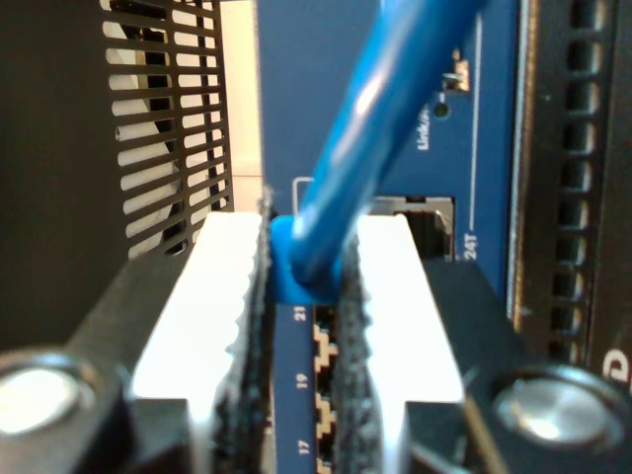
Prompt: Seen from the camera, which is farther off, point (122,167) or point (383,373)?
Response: Point (122,167).

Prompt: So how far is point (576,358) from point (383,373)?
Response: 4.7 cm.

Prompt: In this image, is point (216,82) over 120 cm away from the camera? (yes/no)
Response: No.

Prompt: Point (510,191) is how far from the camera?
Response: 10.4 cm.

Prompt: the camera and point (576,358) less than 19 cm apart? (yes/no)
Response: Yes.

